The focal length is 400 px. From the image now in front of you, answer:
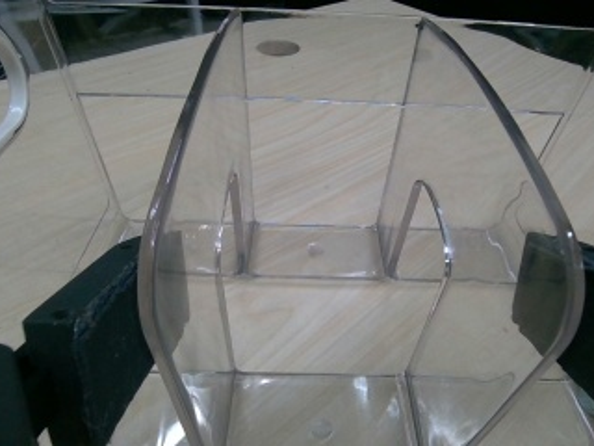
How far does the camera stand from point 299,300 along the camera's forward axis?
21.6cm

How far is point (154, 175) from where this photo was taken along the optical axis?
0.289 metres

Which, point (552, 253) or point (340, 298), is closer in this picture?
point (552, 253)

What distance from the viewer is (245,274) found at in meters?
0.228

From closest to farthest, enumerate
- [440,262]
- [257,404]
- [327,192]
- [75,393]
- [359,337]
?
1. [75,393]
2. [257,404]
3. [359,337]
4. [440,262]
5. [327,192]

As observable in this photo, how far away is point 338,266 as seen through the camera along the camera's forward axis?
23.3 centimetres

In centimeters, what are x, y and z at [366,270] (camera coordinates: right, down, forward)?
(4.0, 2.7, 23.1)

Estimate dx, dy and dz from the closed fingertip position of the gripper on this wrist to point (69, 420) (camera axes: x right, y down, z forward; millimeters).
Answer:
(-48, 22, -53)

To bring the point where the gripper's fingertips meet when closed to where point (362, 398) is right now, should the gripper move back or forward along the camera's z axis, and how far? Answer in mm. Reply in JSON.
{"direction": "forward", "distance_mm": 66}

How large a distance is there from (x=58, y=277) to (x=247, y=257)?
0.103 m

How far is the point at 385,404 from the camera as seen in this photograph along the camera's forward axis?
178mm

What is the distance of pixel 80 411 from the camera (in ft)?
0.196

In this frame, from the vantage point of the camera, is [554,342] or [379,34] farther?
[379,34]

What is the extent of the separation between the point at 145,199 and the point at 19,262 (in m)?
0.078

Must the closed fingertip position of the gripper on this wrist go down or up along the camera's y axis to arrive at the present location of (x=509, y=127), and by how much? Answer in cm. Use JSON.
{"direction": "up", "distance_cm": 2.9}

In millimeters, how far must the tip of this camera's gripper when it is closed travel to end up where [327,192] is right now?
169

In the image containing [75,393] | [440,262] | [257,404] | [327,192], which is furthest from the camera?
[327,192]

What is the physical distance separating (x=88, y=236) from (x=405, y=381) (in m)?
0.197

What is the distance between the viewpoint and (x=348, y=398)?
0.179 metres

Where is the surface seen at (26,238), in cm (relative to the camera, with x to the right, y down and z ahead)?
(-16.0, 0.9, 24.4)

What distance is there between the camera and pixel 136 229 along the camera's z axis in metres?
0.252

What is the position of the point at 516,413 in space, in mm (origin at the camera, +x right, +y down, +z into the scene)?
(99, 85, 175)

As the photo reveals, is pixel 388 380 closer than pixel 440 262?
Yes

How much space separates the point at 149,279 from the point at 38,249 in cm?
21.1

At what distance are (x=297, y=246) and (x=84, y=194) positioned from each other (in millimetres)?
149

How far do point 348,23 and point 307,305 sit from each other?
13.8 cm

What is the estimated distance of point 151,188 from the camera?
27.9cm
